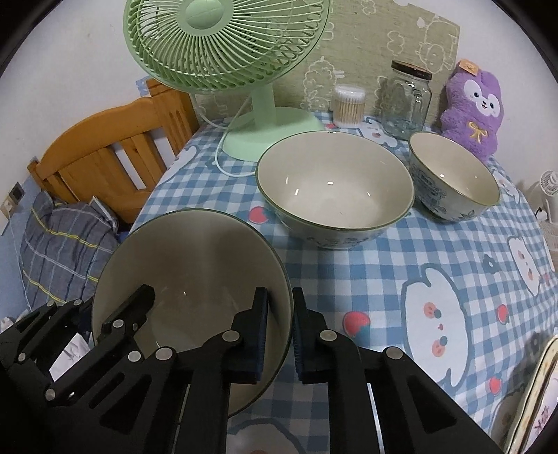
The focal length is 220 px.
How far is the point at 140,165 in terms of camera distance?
0.49 meters

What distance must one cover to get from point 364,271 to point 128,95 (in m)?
0.58

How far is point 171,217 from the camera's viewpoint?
0.13 m

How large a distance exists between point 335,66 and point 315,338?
1.402ft

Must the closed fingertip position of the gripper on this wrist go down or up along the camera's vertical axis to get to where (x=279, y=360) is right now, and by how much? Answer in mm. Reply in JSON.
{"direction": "down", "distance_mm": 18}

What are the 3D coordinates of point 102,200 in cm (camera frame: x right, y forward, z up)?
(-66.1, 60.3, 14.7)

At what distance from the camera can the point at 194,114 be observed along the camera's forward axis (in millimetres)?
388

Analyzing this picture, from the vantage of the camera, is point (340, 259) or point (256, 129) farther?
point (256, 129)

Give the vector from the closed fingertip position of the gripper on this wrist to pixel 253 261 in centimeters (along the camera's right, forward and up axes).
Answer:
(-1.6, 0.1, 2.4)

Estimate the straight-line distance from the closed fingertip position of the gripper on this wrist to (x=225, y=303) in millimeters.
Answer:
49

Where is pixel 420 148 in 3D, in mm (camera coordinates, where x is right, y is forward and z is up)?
(168, 194, 107)

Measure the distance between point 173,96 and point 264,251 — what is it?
404 millimetres

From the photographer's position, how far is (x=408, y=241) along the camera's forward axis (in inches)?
7.51

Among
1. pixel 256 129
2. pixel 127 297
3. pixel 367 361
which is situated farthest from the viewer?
pixel 256 129

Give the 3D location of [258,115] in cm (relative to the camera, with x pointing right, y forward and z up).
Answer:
(-2.8, 28.9, 19.0)

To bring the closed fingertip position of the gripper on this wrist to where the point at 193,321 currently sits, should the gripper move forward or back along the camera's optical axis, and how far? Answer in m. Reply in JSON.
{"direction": "forward", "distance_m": 0.020}

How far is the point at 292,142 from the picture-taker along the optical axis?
188 mm

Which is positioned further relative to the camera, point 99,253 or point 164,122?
point 99,253

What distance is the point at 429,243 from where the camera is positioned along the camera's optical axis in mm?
186

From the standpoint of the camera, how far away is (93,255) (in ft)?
1.64

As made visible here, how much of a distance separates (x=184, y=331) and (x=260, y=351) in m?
0.10

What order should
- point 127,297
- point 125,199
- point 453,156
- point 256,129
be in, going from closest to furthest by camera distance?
point 127,297 < point 453,156 < point 256,129 < point 125,199

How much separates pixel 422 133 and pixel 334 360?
0.27m

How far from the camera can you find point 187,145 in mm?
340

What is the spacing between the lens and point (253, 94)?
261 millimetres

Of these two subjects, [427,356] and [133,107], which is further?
[133,107]

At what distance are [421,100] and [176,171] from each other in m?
0.40
